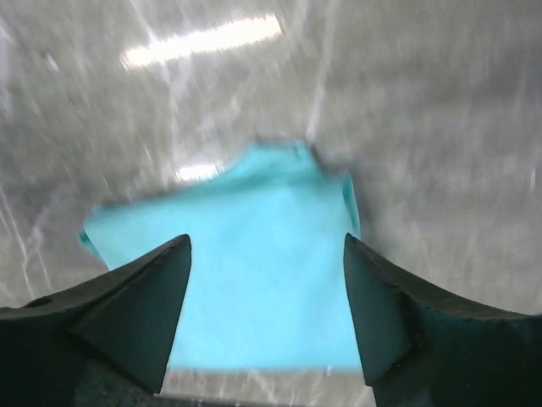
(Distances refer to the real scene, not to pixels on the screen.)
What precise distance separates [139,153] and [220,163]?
72 mm

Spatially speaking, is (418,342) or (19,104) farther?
(19,104)

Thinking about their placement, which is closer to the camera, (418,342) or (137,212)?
(418,342)

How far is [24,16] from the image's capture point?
244mm

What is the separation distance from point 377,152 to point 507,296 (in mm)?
166

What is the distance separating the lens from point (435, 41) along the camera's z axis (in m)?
0.20

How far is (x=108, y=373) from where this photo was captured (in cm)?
7.9

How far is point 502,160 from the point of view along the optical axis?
0.22m

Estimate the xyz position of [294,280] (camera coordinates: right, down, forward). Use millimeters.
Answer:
(13, 60, 254)

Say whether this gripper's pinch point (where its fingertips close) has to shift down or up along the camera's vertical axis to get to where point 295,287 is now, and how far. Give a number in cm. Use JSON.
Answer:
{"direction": "down", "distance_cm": 4.7}

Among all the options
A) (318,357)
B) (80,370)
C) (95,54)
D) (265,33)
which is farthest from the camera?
(318,357)

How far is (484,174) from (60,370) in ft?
0.83

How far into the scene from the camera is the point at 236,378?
0.40m

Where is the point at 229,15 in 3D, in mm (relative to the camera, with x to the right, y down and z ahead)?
(-32, -122, 216)

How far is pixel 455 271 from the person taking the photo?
0.27 metres

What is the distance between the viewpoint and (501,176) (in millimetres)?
228

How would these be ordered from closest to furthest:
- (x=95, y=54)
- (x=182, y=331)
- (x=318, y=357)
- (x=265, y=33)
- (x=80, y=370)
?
(x=80, y=370)
(x=265, y=33)
(x=95, y=54)
(x=318, y=357)
(x=182, y=331)

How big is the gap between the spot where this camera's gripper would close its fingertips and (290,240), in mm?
98

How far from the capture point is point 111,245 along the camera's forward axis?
0.29 meters

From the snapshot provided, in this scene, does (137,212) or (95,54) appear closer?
(95,54)

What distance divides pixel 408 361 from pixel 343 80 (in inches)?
7.38

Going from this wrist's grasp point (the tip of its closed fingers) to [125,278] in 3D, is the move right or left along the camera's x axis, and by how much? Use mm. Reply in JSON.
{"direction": "left", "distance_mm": 38}

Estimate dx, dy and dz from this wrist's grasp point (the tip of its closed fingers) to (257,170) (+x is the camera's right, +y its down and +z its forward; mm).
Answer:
(-10, -42, 104)

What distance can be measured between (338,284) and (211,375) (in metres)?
0.25

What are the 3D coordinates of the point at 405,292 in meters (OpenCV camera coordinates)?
(0.032, 0.023, 0.084)

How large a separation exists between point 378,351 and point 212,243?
0.19 m

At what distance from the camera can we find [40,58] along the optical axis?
0.26 meters
